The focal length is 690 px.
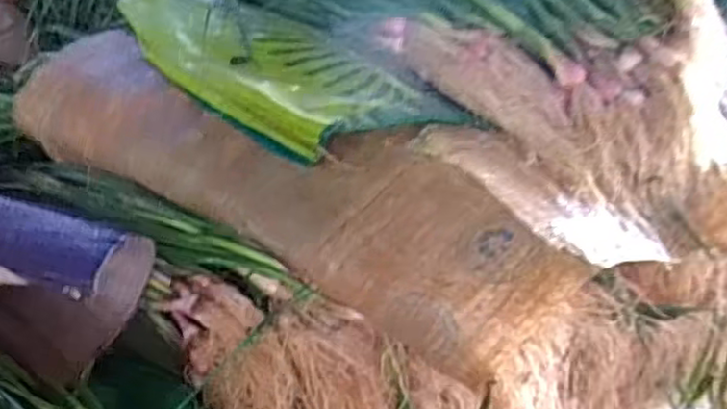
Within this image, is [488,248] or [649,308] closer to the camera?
[488,248]

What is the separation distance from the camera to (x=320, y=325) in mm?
552

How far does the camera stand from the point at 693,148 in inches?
24.41

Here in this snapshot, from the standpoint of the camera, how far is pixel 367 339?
1.847ft

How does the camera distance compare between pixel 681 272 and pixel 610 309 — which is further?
pixel 681 272

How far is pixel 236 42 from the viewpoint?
2.181ft

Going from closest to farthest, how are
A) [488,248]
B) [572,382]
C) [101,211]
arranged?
[488,248]
[101,211]
[572,382]

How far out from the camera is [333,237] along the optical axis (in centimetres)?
51.0

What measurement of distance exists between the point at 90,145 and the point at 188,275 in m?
0.177

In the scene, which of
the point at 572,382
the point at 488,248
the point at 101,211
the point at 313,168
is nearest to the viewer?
the point at 488,248

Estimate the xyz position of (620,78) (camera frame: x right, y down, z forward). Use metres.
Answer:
(0.197, -0.097, 0.633)

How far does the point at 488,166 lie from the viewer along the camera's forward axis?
54.8 cm

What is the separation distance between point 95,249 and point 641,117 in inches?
17.44

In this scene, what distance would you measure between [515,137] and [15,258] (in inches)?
15.99

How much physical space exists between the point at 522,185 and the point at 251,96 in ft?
0.740

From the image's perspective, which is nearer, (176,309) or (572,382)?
(176,309)

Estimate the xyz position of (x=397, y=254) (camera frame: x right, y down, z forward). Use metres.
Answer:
(0.021, 0.036, 0.497)

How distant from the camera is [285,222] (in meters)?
0.529

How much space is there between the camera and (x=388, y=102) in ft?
1.934

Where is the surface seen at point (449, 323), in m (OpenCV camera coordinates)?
(0.054, 0.080, 0.474)

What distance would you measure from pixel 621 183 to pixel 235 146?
30.1cm

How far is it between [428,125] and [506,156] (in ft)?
0.207

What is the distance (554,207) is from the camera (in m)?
0.531
